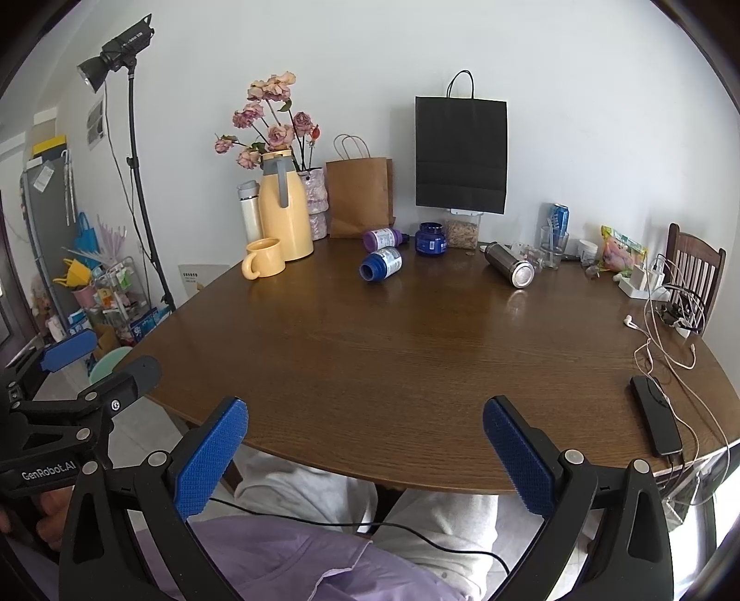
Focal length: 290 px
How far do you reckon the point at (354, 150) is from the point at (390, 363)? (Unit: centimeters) My estimate is 71cm.
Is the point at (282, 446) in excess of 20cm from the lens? Yes.
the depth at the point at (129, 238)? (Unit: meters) It's roughly 1.25m from the lens.
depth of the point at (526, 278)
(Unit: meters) 0.56m from the camera.
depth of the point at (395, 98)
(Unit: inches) The depth is 26in.
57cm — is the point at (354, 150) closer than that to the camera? No.
